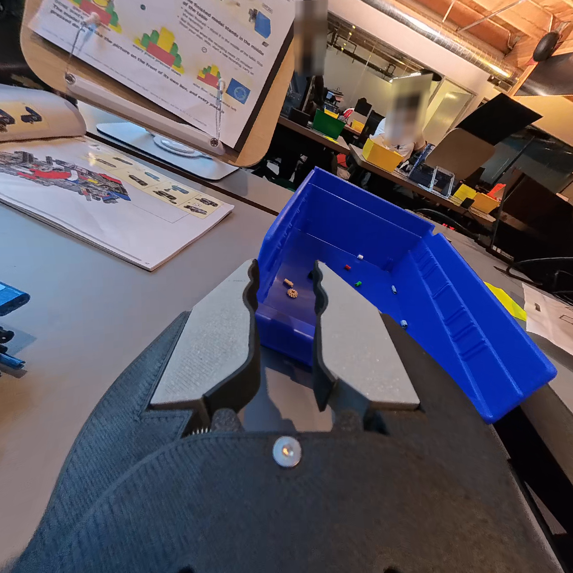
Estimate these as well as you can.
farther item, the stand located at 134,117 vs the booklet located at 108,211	stand
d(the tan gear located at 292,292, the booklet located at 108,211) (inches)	8.7
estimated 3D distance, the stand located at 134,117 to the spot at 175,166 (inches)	3.5
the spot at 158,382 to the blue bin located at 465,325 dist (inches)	10.6
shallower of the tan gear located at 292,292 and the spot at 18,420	spot at 18,420
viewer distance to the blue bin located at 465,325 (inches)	9.2
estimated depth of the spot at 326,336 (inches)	3.3
